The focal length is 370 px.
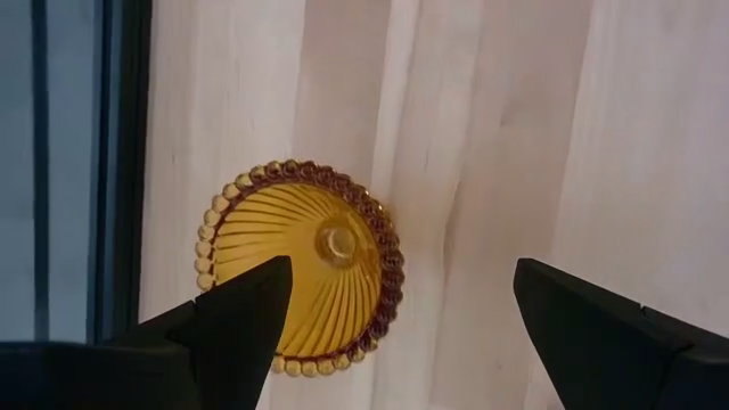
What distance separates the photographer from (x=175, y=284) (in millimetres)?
230

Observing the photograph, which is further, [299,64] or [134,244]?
[134,244]

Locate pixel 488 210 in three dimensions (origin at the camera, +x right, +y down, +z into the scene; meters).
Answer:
(0.060, 0.001, 0.185)

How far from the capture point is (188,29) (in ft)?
0.70

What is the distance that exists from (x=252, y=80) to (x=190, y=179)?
2.76 inches

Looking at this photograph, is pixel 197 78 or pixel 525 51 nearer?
pixel 525 51

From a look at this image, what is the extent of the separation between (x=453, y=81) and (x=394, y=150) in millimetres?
45

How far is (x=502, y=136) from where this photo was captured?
0.593 ft

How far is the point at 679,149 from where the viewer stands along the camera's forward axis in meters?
0.16

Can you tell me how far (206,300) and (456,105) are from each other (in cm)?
15.1

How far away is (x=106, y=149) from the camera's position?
0.735ft

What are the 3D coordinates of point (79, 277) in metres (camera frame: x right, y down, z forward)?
(-0.195, 0.046, 0.246)

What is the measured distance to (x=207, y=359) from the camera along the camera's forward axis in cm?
6.3

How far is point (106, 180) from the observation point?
0.739ft

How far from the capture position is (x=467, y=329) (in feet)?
0.63

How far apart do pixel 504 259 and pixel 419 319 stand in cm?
5.4

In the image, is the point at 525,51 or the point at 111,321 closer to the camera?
the point at 525,51
